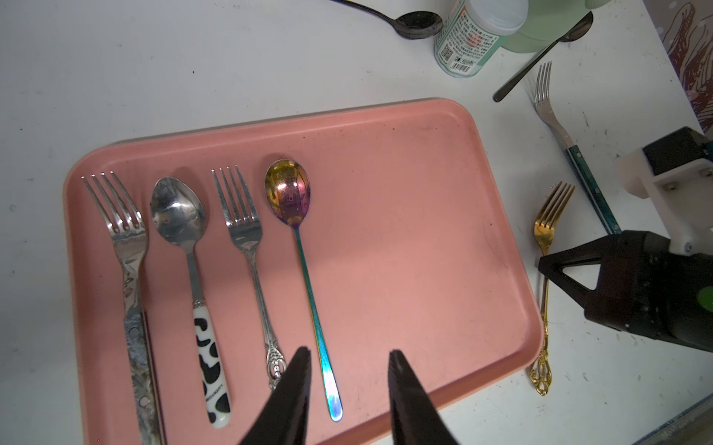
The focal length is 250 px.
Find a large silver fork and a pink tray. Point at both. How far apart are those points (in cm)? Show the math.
Large silver fork: at (124, 224), depth: about 20.2 cm
Pink tray: at (422, 284), depth: about 24.5 cm
Difference across the image: about 25.9 cm
Depth difference = 24.5 - 20.2 = 4.3 cm
Straight-line distance = sqrt(difference across the image^2 + depth difference^2) = sqrt(25.9^2 + 4.3^2) = 26.3 cm
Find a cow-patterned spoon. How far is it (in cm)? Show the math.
Position in the image: (176, 209)
Opposite edges: (167, 177), (227, 389)
Span in the image = sqrt((227 - 167)^2 + (389 - 177)^2) = 220 px
Real span: about 16.2 cm
Distance from the camera = focal length * real span / span in the image = 250 * 16.2 / 220 = 18.4 cm
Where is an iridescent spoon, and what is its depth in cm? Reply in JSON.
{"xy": [286, 177], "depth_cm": 21.3}
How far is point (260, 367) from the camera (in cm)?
20.5
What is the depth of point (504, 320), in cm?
25.6
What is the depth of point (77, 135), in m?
0.213
